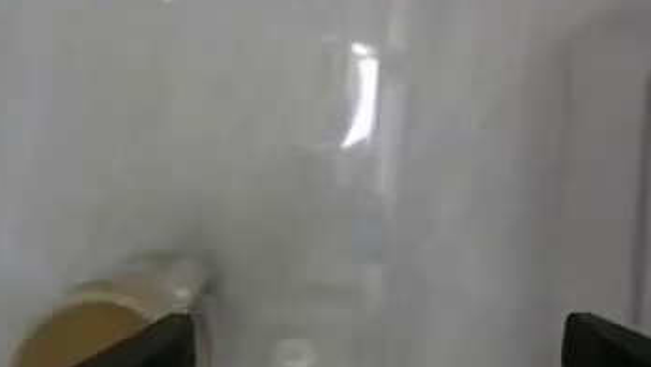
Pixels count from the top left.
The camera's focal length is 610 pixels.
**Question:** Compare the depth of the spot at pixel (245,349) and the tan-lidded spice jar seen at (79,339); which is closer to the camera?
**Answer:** the tan-lidded spice jar seen at (79,339)

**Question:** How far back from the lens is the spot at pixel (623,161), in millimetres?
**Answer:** 306 millimetres

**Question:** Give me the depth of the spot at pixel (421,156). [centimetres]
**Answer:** 29.7 centimetres

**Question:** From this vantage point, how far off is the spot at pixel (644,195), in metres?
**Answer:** 0.307 metres

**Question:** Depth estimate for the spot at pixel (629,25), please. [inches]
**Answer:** 12.0 inches

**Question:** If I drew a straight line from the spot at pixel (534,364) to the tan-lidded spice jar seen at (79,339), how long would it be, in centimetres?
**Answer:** 22.7 centimetres

